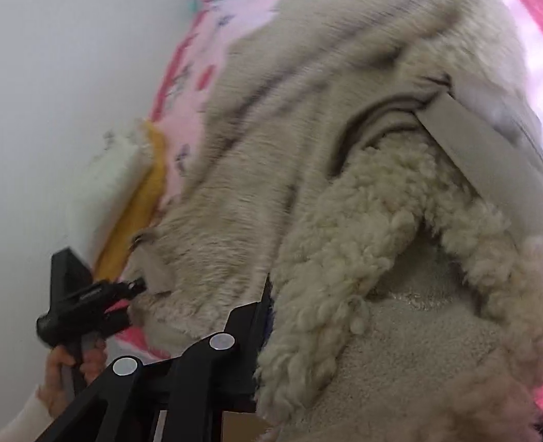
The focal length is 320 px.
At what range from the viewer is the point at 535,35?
18.8cm

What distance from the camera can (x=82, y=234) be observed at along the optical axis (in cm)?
76.1

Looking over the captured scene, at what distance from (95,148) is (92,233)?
0.57m

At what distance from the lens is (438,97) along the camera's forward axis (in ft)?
0.33

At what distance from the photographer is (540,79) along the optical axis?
0.18m

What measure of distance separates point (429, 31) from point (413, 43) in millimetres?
22

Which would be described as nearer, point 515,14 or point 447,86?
point 447,86

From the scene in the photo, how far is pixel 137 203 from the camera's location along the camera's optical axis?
0.75 meters

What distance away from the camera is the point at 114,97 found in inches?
47.97

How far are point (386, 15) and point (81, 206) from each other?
809 mm

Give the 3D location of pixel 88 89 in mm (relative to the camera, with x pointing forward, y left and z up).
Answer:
(1134, 810, 549)

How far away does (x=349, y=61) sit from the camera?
1.009 feet

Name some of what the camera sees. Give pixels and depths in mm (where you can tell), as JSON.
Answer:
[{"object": "coat", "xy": [305, 168], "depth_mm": 306}, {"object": "tan strap", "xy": [501, 158]}]

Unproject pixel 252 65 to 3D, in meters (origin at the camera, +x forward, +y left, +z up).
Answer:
(0.403, 0.030, 0.212)

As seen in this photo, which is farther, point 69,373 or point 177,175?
point 177,175

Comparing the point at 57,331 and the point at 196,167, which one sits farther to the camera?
the point at 196,167

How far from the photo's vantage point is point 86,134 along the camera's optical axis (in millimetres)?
1121

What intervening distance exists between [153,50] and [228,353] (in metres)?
1.67
